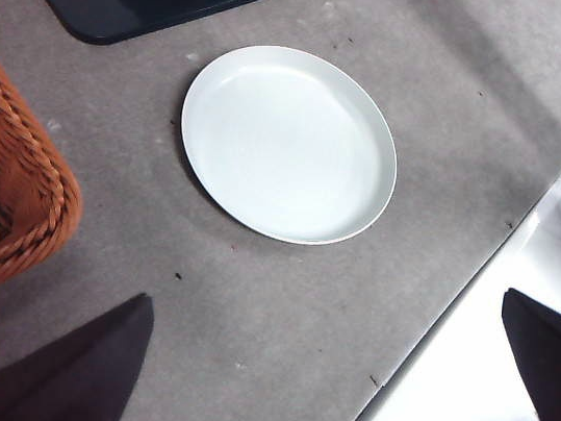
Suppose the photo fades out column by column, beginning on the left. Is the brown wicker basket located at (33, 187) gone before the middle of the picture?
yes
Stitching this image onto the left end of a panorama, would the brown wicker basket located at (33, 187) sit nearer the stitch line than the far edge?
no
